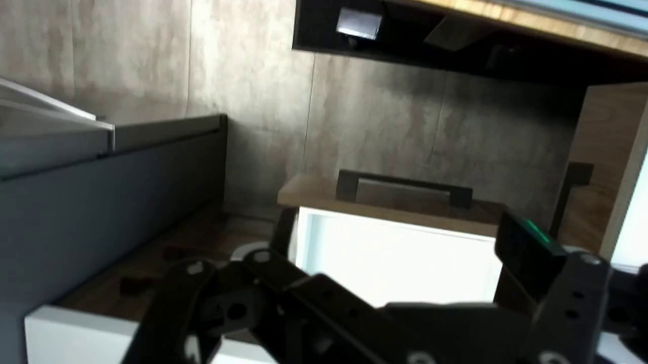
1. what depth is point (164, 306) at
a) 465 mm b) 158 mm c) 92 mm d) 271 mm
c) 92 mm
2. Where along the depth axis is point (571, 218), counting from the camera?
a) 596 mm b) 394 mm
a) 596 mm
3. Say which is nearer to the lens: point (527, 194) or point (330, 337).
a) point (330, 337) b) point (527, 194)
a) point (330, 337)
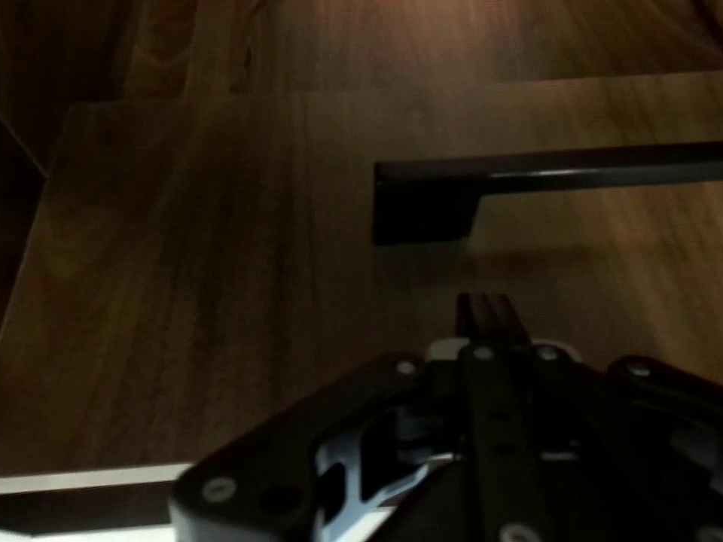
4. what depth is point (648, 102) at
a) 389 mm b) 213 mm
b) 213 mm
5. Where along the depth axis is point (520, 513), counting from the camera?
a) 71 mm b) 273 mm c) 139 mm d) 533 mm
a) 71 mm
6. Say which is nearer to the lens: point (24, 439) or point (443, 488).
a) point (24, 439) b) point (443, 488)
b) point (443, 488)
